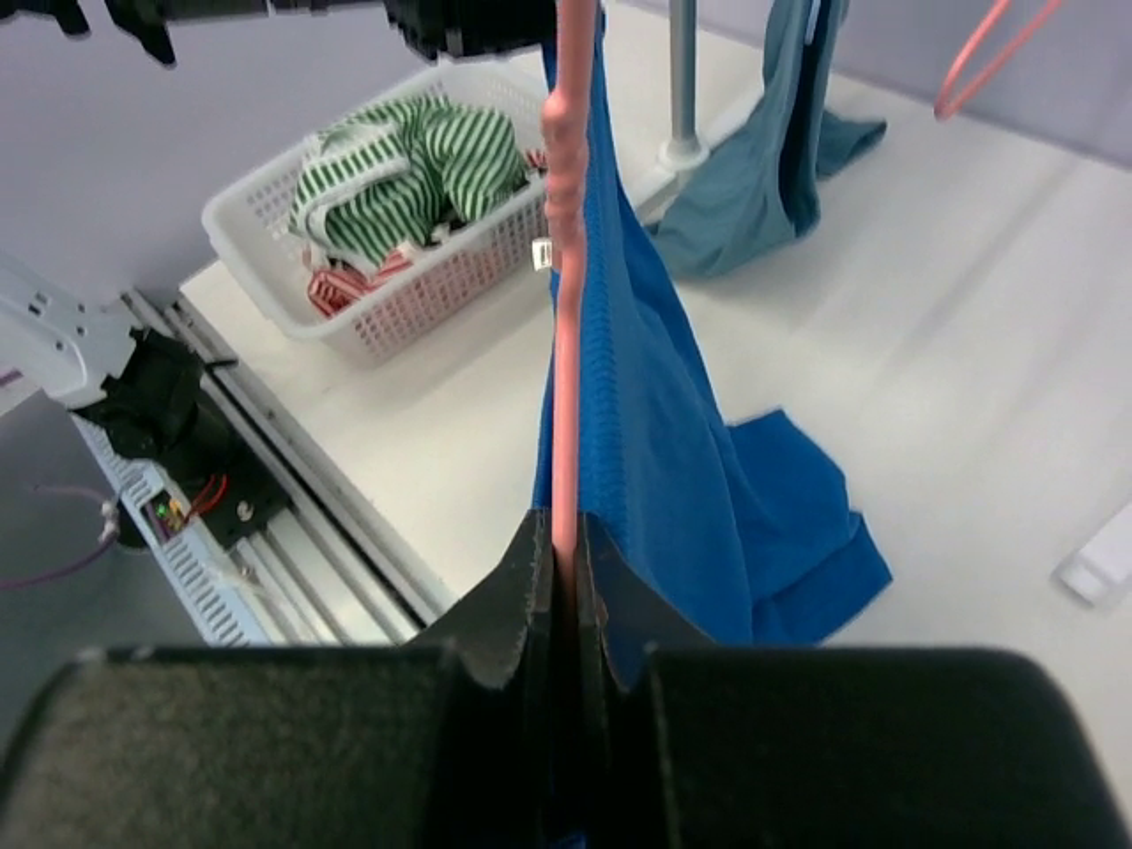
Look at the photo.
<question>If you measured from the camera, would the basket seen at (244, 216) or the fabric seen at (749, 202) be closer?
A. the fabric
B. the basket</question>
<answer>A.</answer>
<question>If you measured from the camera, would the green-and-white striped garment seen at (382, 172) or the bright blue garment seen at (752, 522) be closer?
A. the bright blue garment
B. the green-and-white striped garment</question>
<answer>A.</answer>
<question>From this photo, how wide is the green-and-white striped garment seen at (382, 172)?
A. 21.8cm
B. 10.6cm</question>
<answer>A.</answer>
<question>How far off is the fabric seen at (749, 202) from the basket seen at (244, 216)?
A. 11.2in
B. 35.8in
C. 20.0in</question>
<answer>C.</answer>
